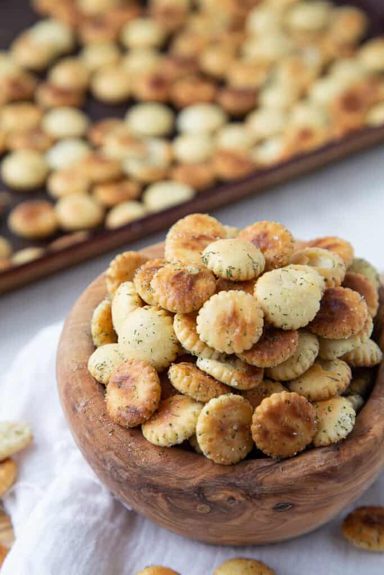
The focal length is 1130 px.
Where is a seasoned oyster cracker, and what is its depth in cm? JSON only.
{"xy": [225, 429], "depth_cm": 30.4}
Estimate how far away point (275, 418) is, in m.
0.304
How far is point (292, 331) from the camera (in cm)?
31.5
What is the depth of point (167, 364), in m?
0.324
